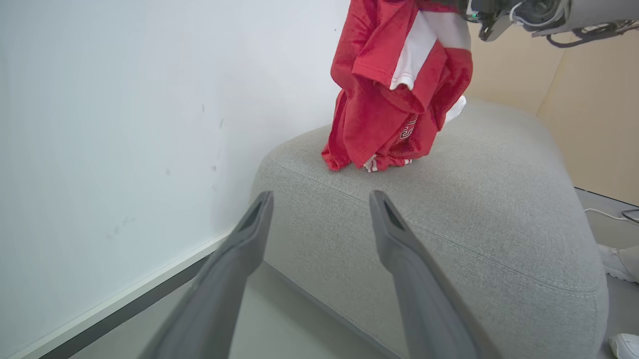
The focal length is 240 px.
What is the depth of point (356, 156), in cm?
35.1
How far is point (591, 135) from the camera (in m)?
0.913
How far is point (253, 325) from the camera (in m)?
0.496
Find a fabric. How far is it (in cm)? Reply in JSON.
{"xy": [402, 61], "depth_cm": 27.2}
